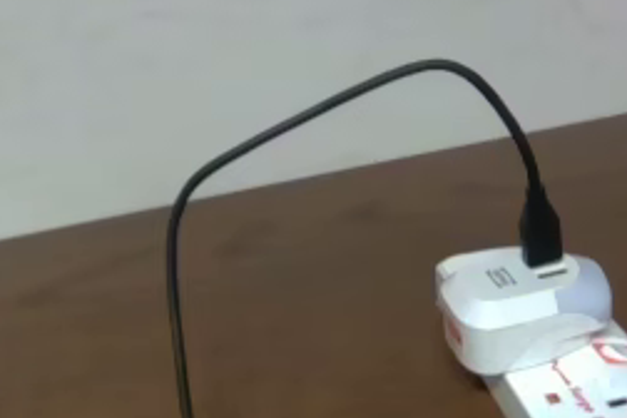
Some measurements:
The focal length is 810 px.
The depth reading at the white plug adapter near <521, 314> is 33 cm.
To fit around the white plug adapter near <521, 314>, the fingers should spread 7 cm.
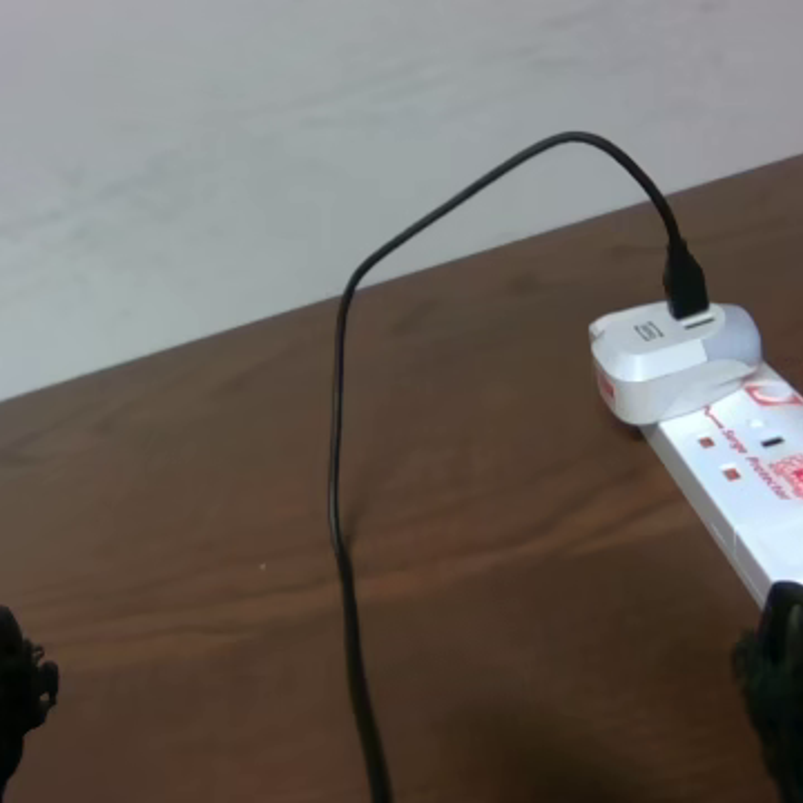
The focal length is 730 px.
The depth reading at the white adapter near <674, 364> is 31 cm.
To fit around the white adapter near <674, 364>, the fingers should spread 7 cm.
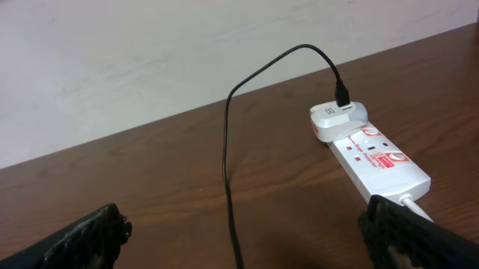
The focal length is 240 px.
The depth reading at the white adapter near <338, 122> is 31 cm.
